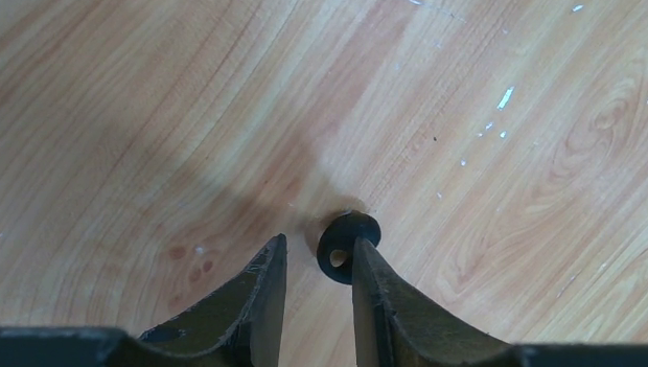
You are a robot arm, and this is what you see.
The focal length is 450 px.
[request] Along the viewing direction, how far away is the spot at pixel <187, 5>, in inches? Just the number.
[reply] 4.8
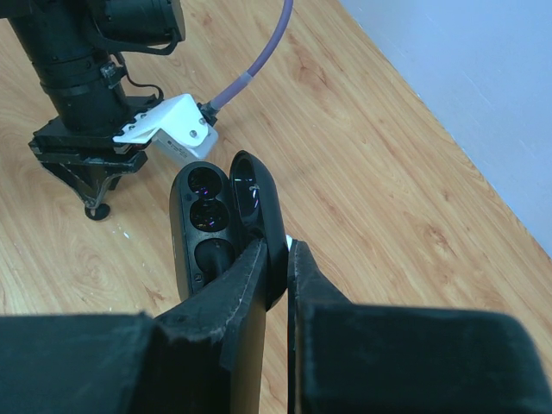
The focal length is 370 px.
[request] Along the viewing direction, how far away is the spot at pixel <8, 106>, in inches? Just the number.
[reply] 17.0
